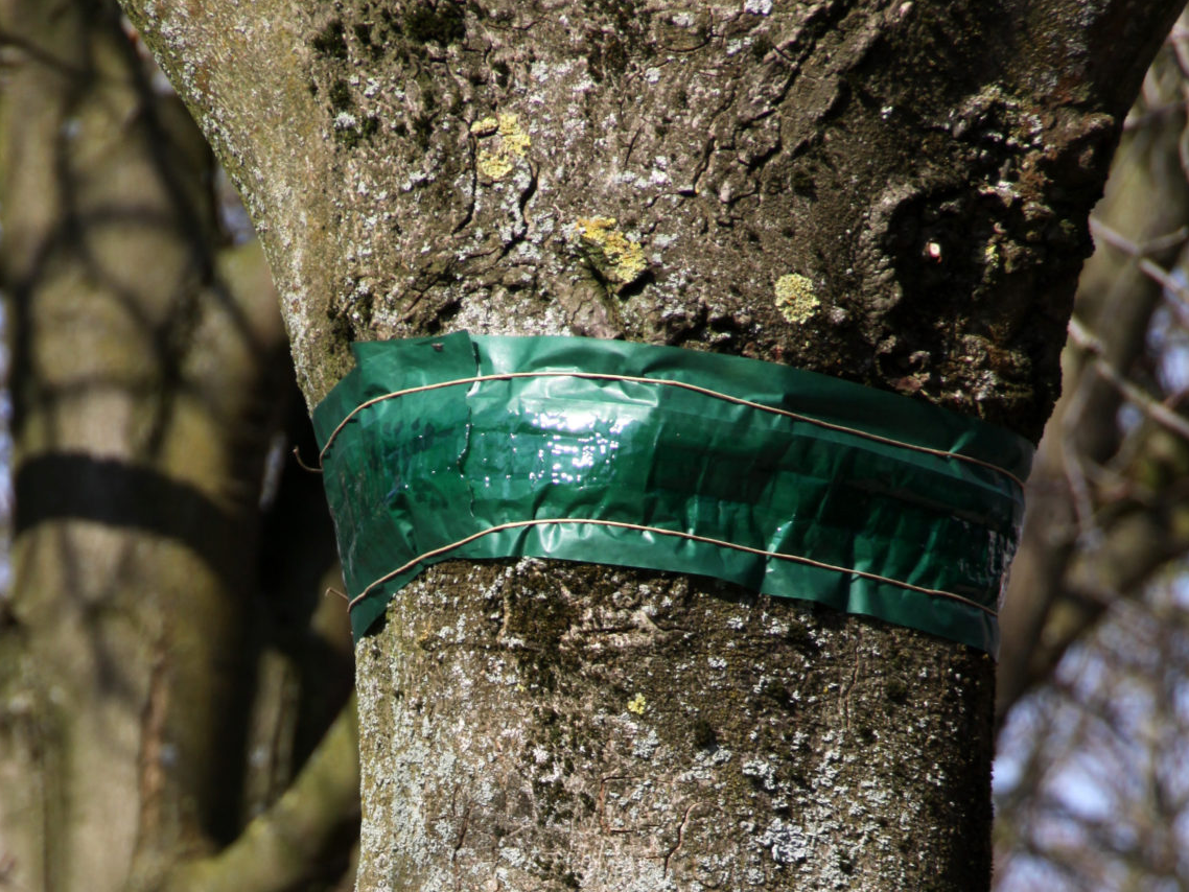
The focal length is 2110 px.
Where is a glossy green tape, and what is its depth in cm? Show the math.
Location: (666, 477)
Edges: (319, 435), (1018, 516)
Size in pixels = sqrt((1018 - 319)**2 + (516 - 435)**2) = 704 px
Actual size ~ 31.0 cm
Depth = focal length * actual size / size in pixels = 2110 * 31.0 / 704 = 92.9 cm
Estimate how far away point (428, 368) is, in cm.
95.1
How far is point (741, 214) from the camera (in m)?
0.936
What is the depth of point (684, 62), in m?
0.941
